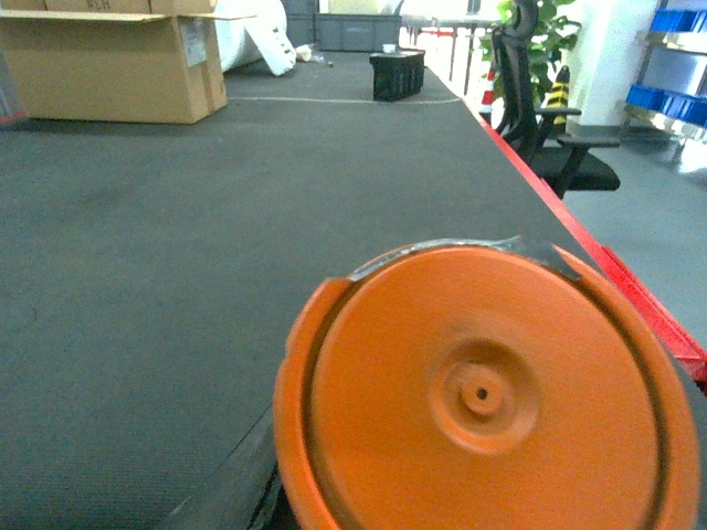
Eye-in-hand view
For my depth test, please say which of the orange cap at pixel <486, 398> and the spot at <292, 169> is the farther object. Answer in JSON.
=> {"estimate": "spot at <292, 169>"}
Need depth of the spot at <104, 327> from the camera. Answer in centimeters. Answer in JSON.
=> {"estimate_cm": 45.9}
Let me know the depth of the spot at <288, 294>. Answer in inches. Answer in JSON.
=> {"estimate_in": 20.3}
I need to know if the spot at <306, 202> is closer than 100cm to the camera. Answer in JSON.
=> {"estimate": true}
